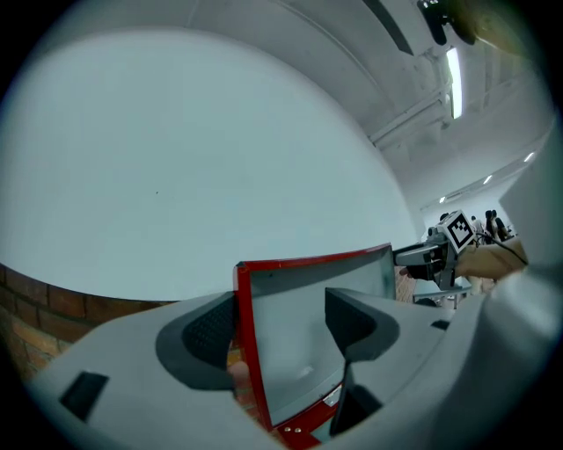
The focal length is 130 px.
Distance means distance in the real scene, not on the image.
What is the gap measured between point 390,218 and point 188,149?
33.67 inches

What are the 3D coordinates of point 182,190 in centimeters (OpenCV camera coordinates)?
(-10.6, -3.7, 12.0)

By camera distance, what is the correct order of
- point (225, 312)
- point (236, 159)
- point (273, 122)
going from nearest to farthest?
1. point (225, 312)
2. point (236, 159)
3. point (273, 122)

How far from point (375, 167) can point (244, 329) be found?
1.128m

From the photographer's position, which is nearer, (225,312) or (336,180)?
(225,312)

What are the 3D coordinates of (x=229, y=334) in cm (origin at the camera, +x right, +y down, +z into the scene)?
(-3.3, 6.9, 6.7)

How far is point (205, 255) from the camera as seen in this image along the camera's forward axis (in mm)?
116

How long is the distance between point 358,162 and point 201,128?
2.091 feet

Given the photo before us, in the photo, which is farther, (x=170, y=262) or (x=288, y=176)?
(x=288, y=176)

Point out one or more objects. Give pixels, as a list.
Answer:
- lid [296, 295]

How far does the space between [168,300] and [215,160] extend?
16.4 cm

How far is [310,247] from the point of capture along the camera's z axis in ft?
0.645

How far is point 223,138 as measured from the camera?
0.548ft

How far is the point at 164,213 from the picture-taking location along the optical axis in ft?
0.342

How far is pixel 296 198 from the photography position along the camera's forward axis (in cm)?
21.1

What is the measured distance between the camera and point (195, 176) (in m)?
0.132

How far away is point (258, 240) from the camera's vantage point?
6.02 inches

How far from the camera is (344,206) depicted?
30.1 cm
